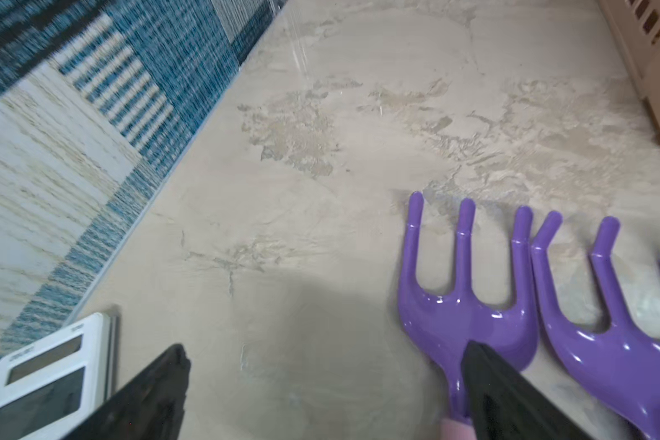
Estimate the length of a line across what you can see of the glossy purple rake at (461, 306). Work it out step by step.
Real span: about 7.5 cm
Opposite edges: (398, 310), (536, 302)
Span in the image = sqrt((536 - 398)^2 + (310 - 302)^2) = 138 px
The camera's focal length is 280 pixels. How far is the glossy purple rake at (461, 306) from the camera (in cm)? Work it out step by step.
Depth = focal length * real span / span in the image = 280 * 7.5 / 138 = 15.2 cm
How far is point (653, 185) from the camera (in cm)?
17.8
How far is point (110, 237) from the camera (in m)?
0.297
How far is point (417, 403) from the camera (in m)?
0.144
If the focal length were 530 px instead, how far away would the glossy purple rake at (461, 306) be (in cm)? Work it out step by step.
Depth = focal length * real span / span in the image = 530 * 7.5 / 138 = 28.8 cm
